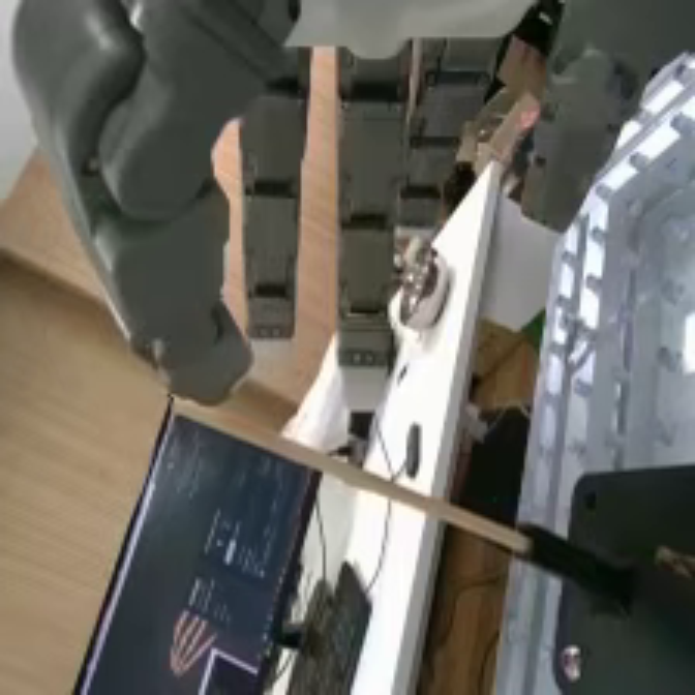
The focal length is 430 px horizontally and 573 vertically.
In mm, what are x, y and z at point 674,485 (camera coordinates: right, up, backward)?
(115, -37, -150)

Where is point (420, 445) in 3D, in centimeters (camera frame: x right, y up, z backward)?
(9.6, -10.6, -60.0)

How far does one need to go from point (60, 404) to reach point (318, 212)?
1722 mm

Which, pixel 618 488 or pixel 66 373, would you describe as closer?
pixel 618 488

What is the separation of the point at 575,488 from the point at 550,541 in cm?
5.1

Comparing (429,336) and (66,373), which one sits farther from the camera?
(66,373)

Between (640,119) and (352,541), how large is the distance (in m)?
0.670

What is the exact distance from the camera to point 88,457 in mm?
2310

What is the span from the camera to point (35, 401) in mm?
2308

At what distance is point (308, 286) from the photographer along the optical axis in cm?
264.0

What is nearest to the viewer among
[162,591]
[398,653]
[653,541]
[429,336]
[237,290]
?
[653,541]

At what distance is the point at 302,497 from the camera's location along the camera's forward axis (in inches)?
32.35

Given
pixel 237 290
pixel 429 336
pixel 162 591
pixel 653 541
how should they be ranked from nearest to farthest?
pixel 653 541, pixel 429 336, pixel 162 591, pixel 237 290

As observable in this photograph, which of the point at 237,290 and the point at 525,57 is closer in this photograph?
the point at 525,57

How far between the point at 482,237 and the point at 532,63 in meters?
1.773

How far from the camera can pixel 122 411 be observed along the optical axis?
239.5 centimetres

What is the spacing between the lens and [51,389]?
2.335 metres

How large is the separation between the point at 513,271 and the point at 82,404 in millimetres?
2465

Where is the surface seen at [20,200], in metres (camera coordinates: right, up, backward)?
(-1.730, 0.573, -2.197)

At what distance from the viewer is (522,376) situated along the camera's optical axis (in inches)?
70.72

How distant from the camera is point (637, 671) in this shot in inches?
5.70

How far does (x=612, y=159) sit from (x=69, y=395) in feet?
8.964

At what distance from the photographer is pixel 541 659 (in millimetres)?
205
